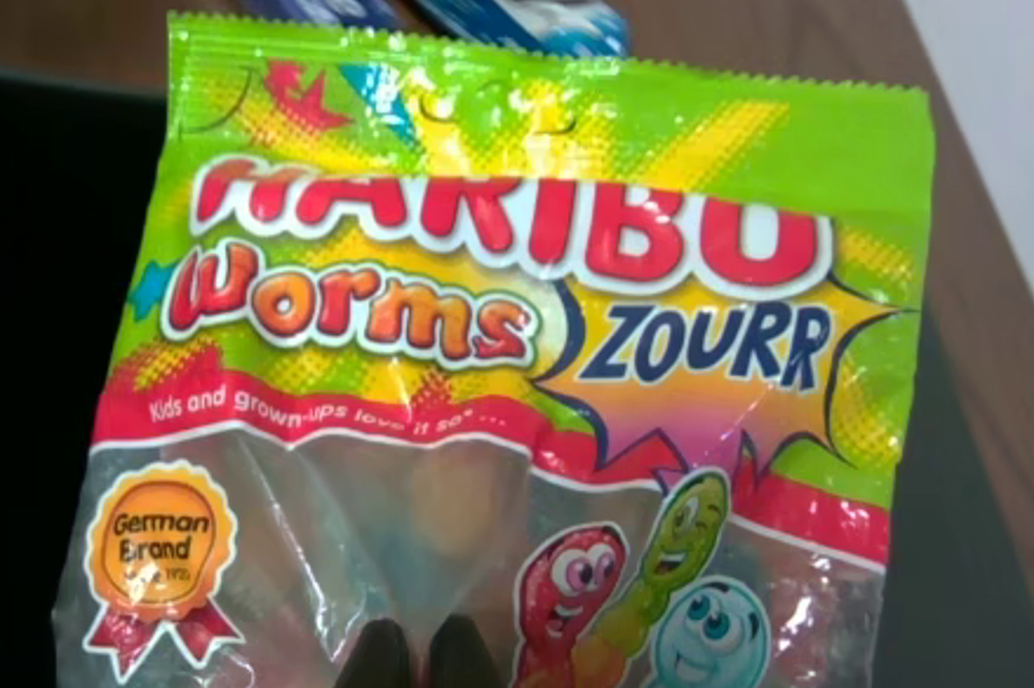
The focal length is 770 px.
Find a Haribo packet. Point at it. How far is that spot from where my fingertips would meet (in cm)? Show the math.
Where the fingertips would meet: pixel (405, 679), depth ≈ 9.5 cm
Haribo packet: pixel (511, 381), depth ≈ 12.5 cm
Forward = object depth - fingertip depth = 12.5 - 9.5 = 3.0 cm
Right of the fingertips ≈ 1.7 cm
Down from the fingertips ≈ -3.8 cm
Distance = sqrt(forward^2 + right^2 + down^2) = sqrt(3.0^2 + 1.7^2 + (-3.8)^2) = 5.1 cm
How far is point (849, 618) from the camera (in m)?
0.11
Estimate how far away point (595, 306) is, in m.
0.13
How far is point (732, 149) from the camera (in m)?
0.13
